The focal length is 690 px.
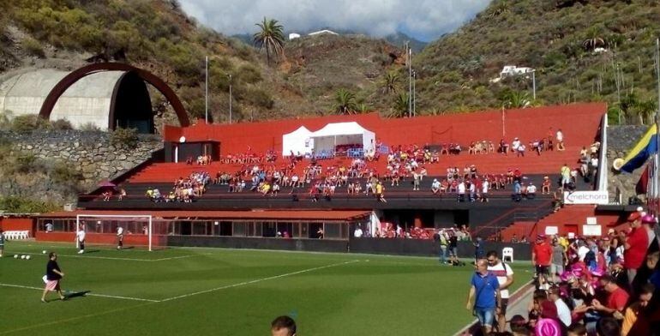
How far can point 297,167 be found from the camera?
48.7 meters

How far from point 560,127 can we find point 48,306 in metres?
34.6

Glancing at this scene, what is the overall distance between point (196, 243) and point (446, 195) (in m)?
14.8

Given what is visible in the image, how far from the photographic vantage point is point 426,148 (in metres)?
47.4

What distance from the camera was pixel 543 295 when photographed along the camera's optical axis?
429 inches

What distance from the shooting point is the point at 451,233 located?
32.4 metres

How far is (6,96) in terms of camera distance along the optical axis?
60.7 m

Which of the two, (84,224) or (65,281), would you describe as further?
(84,224)

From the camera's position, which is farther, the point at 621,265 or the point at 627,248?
the point at 621,265

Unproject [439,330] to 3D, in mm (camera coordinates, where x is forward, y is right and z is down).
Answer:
(14891, 2368, 3519)

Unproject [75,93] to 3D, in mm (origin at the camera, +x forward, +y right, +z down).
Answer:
(61031, -22642, -6583)

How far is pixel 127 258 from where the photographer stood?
33062mm

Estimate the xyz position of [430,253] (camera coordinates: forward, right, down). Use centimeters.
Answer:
(3388, 496, 420)

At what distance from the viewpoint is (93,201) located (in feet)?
164

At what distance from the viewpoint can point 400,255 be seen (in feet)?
114

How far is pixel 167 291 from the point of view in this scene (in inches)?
840

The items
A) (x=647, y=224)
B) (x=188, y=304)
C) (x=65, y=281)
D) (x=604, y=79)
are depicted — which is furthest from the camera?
(x=604, y=79)

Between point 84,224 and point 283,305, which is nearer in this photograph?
point 283,305

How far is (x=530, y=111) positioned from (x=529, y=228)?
14.1 metres

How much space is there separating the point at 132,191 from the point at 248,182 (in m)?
9.38

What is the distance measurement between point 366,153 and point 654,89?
1205 inches

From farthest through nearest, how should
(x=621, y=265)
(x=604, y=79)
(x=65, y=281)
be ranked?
(x=604, y=79) → (x=65, y=281) → (x=621, y=265)

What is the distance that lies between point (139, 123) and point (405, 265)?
4242 centimetres
